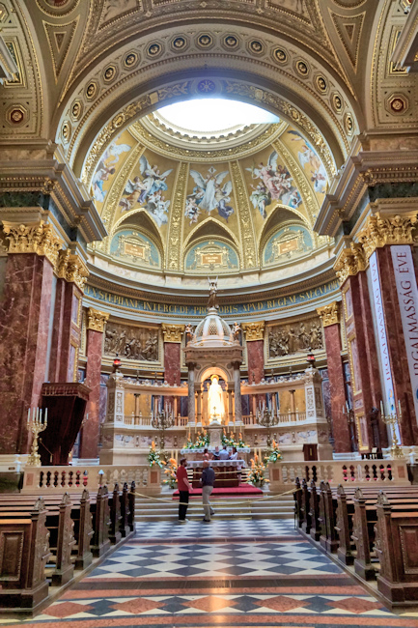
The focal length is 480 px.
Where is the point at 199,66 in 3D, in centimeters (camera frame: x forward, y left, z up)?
(1819, 36, 936)

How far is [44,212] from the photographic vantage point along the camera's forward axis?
14758mm

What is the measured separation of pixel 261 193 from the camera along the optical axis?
28672 mm

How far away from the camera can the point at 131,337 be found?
87.0ft

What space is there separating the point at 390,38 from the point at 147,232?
1738cm

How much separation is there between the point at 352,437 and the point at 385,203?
425 inches

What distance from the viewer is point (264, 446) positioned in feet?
72.5

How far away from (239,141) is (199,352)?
13.3m

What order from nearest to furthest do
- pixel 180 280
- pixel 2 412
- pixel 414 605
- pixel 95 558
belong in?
1. pixel 414 605
2. pixel 95 558
3. pixel 2 412
4. pixel 180 280

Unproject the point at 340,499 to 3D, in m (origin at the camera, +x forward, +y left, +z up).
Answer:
(6.72, -1.83, -2.58)

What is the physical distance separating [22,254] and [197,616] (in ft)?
39.0

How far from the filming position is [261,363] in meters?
26.6

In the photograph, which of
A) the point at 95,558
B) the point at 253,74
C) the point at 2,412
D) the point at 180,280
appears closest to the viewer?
the point at 95,558

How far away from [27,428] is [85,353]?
35.1 ft

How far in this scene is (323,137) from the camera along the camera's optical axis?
18062 millimetres

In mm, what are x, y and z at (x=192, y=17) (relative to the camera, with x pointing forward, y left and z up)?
(16297, 556, 10023)

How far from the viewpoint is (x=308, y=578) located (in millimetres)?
5957

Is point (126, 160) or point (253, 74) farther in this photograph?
point (126, 160)

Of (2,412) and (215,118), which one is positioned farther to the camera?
(215,118)

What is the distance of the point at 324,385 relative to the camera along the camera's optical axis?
23719 mm

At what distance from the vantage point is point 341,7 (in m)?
15.0

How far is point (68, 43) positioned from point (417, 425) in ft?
51.1

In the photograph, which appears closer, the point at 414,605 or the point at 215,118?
the point at 414,605
